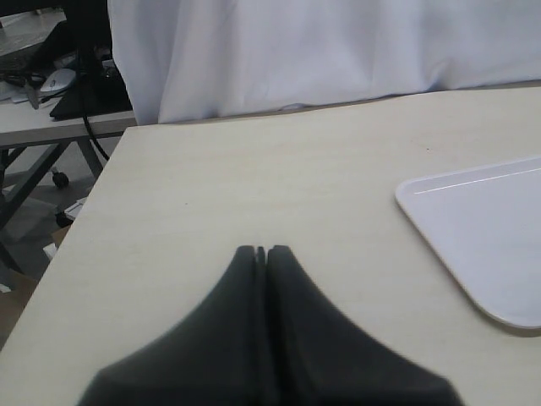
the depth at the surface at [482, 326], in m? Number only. 0.300
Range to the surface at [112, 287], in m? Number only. 0.386
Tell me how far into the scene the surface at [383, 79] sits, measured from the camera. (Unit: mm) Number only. 643
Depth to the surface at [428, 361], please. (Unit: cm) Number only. 28.4
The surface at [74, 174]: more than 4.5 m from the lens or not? No.
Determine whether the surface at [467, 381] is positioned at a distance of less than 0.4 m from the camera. Yes.
